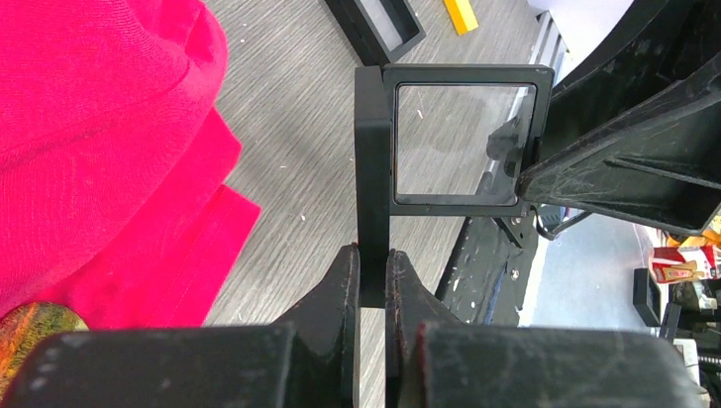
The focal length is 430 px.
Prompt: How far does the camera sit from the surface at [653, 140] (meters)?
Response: That's 0.17 meters.

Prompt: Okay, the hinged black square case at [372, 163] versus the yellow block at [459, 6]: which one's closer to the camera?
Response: The hinged black square case is closer to the camera.

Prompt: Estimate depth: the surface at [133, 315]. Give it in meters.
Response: It's roughly 0.19 meters from the lens.

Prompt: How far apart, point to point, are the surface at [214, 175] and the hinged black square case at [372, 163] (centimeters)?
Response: Around 11 centimeters, point to point.

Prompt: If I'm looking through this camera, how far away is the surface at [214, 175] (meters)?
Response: 0.20 meters from the camera.

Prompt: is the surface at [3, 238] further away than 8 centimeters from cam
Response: Yes

